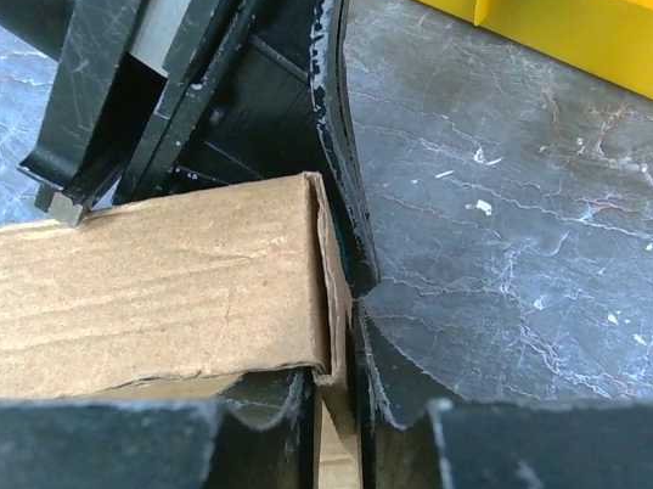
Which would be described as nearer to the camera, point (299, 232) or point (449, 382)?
point (299, 232)

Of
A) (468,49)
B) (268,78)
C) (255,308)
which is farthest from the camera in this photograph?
(468,49)

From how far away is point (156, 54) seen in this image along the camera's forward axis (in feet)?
0.312

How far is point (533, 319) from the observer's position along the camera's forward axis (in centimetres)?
17.3

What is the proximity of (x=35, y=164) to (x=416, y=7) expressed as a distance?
0.696 ft

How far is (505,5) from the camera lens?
21.0cm

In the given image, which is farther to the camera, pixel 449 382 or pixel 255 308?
pixel 449 382

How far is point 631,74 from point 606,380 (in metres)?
0.126

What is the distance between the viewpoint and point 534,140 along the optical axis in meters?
0.205

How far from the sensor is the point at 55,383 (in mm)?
90

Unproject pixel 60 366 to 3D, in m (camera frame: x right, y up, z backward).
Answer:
(-0.051, -0.024, -0.092)

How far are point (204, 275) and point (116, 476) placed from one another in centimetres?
6.9

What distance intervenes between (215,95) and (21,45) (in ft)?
0.898

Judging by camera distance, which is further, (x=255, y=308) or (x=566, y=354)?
(x=566, y=354)

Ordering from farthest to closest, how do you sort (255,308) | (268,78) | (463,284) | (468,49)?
1. (468,49)
2. (463,284)
3. (268,78)
4. (255,308)

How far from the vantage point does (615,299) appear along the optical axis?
0.557 feet

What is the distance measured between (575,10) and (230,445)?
212mm

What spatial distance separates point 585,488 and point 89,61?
0.343 feet

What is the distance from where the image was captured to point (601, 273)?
175mm

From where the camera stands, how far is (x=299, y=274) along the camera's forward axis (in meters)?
0.097

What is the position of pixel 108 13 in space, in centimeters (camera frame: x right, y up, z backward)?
(-4.0, 4.2, -8.9)

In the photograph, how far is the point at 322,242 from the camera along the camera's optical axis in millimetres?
107

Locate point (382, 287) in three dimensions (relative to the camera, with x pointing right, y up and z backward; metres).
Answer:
(0.023, -0.017, -0.191)
